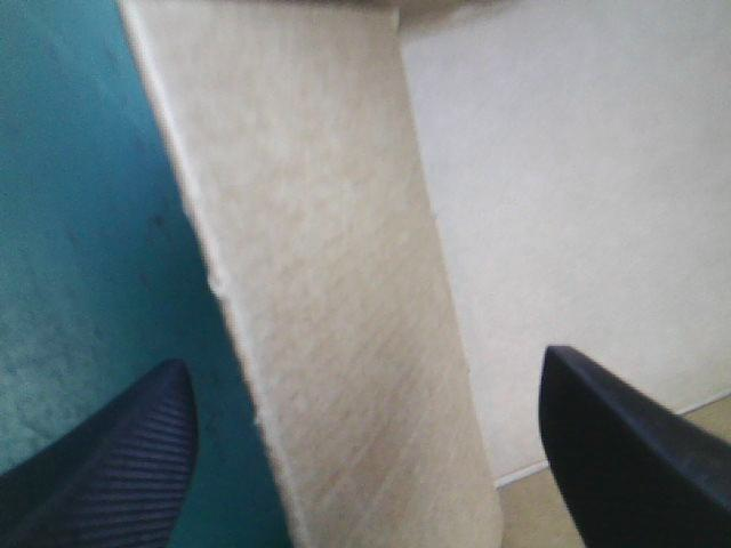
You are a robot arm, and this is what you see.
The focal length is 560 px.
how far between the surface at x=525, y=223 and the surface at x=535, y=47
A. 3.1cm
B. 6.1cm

B

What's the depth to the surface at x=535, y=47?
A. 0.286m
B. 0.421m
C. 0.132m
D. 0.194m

D

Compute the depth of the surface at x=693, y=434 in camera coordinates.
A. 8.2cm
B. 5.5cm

A

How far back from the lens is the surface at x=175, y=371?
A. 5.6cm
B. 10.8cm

B

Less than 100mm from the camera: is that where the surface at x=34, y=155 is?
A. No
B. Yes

A

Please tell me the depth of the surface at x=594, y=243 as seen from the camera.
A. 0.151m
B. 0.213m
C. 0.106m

B

